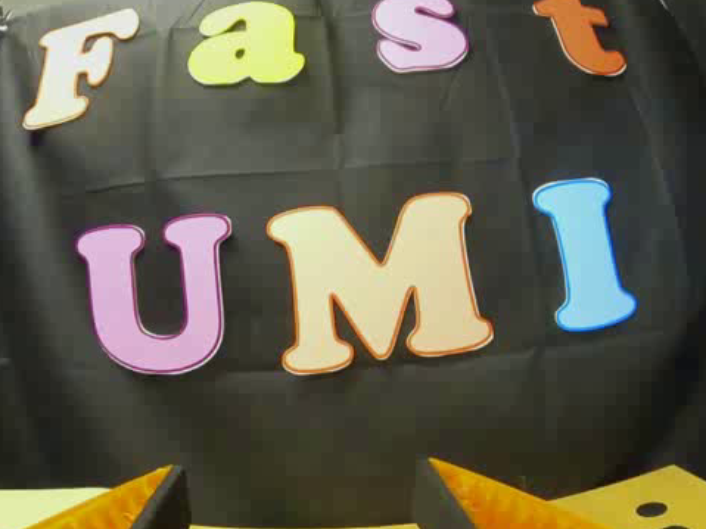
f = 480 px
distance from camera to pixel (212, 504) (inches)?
about 26.7 inches
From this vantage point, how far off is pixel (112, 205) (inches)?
about 29.2 inches
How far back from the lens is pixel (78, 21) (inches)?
about 31.5 inches
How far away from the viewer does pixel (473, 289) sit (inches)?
about 28.3 inches
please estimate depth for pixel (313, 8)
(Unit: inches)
about 31.9 inches
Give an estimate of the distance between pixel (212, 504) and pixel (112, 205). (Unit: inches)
about 24.7 inches
